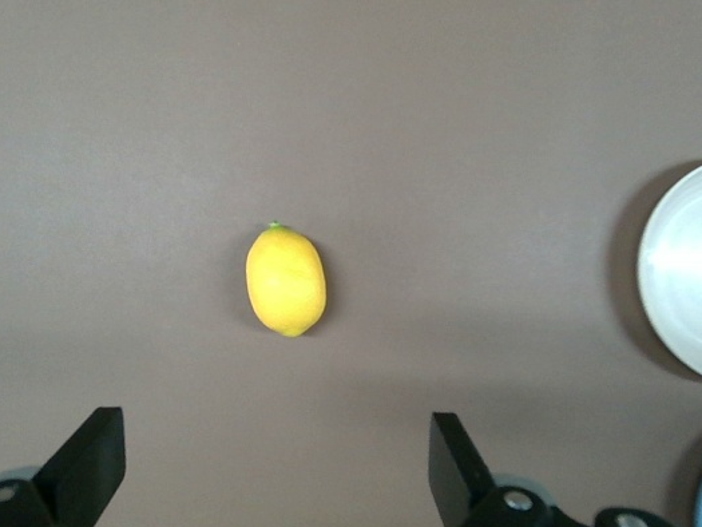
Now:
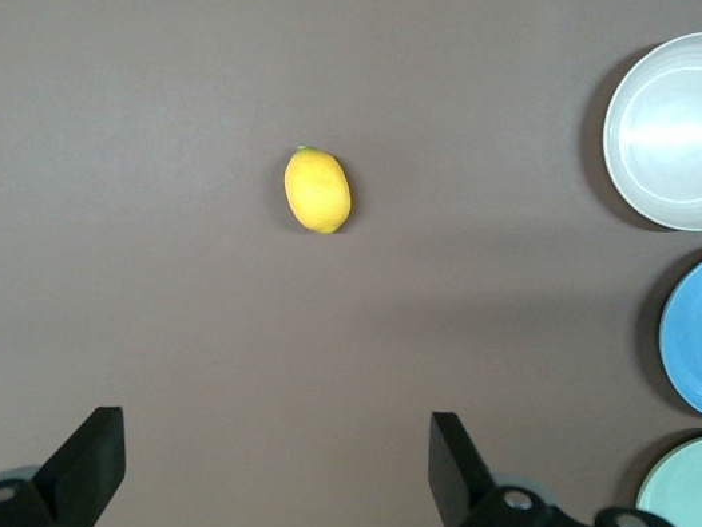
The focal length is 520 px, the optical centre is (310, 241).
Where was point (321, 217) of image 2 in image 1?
[286, 316]
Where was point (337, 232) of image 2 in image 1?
[305, 335]
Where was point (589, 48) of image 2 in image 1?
[625, 153]
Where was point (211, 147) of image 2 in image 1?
[164, 210]
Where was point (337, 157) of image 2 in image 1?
[316, 242]
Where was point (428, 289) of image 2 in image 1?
[410, 420]
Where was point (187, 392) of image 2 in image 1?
hidden
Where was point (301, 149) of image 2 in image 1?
[272, 226]
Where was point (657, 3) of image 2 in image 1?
out of view
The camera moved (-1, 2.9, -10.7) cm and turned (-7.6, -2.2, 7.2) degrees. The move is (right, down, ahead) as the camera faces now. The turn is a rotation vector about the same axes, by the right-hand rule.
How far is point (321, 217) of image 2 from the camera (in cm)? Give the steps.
Same point in image 1: (286, 316)
Lens distortion: small
Corrected for the turn = (286, 316) rotated by (7.6, 2.2, -7.2) degrees = (311, 248)
Shift in y = 248 - 217 = 31 px
Pixels from centre = 248 - 241 = 7 px
Depth = (focal length × move down - pixels from centre × move ahead) / shift = (520 × 2.9 - 7 × (-10.7)) / 31 = (1508 - (-74.9)) / 31 = 1582.9 / 31 = 51.1 cm
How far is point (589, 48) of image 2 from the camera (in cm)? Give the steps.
Same point in image 1: (625, 153)
Lens distortion: small
Corrected for the turn = (625, 153) rotated by (7.6, 2.2, -7.2) degrees = (647, 34)
Shift in x = 647 - 589 = 58 px
Pixels from centre = 647 - 310 = 337 px
Depth = (focal length × move right - pixels from centre × move ahead) / shift = (520 × (-1) - 337 × (-10.7)) / 58 = (-520 - (-3605.9)) / 58 = 3085.9 / 58 = 53.2 cm
